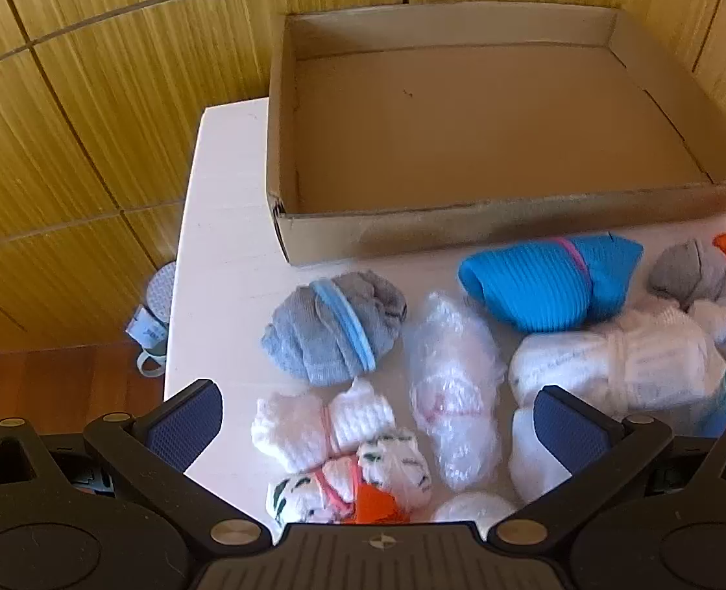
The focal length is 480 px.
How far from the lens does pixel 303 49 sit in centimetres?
35.2

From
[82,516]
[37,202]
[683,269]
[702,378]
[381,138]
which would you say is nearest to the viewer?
[82,516]

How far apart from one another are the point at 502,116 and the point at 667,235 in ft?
0.470

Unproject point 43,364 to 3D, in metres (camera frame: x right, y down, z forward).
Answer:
(-0.572, 0.129, 0.719)

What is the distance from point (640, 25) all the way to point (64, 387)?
92.3cm

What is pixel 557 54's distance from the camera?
35.6 centimetres

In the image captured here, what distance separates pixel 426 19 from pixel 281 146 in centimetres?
19.1

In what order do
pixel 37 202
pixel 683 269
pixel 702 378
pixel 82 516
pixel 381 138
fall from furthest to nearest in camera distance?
pixel 37 202, pixel 381 138, pixel 683 269, pixel 702 378, pixel 82 516

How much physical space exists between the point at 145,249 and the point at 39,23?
1.018 ft

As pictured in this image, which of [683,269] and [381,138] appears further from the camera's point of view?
[381,138]

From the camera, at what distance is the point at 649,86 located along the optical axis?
0.327m

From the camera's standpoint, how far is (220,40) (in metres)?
0.349

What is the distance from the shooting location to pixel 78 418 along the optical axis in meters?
0.671

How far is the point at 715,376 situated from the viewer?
0.153m

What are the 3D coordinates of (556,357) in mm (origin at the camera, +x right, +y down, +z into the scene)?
(79, 26, 186)

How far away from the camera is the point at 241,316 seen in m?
0.250

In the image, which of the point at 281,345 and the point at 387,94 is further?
the point at 387,94

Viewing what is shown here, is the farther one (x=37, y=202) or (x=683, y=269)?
(x=37, y=202)

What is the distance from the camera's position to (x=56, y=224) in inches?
19.14

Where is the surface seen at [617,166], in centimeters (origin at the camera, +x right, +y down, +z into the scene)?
(17.3, -8.7, 28.9)

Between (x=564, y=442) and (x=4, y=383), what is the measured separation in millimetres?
937

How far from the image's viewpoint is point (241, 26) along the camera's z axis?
342 mm

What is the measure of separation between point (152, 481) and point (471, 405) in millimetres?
138
